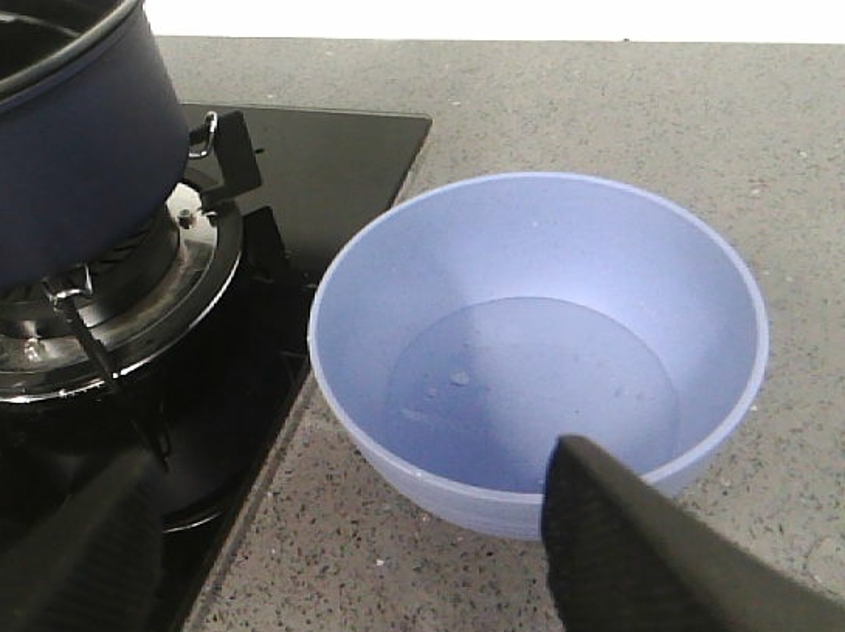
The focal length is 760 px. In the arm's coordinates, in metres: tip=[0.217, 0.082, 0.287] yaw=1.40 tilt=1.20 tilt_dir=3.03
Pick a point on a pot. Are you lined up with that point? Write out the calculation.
Pot: at (19, 126)
Where the gripper would land if it went straight down: below the image
Offset right in the image ≈ -0.121 m
Offset up in the image ≈ 0.181 m
Image right, in the arm's axes = (cos(yaw), sin(yaw)) = (cos(1.40), sin(1.40)) = (0.170, 0.985)
Image up, in the arm's axes = (-sin(yaw), cos(yaw)) = (-0.985, 0.170)
Move = offset right * image right + offset up * image up = -0.121 * (0.170, 0.985) + 0.181 * (-0.985, 0.170) = (-0.199, -0.088) m
Goal = tip + move = (0.217, 0.082) + (-0.199, -0.088) = (0.018, -0.006) m
Distance to move = sqrt((-0.199)^2 + (-0.088)^2) = 0.218 m
Lined up (within 0.02 m)? 0.218 >= 0.02, so no
